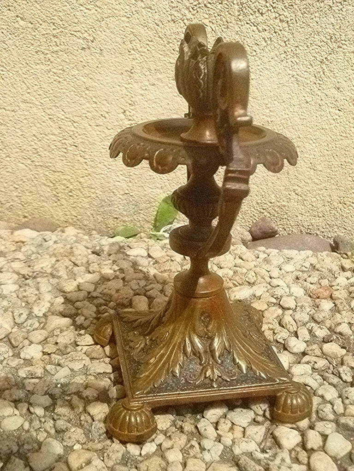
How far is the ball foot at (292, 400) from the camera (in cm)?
35.4
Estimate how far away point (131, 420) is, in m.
0.33
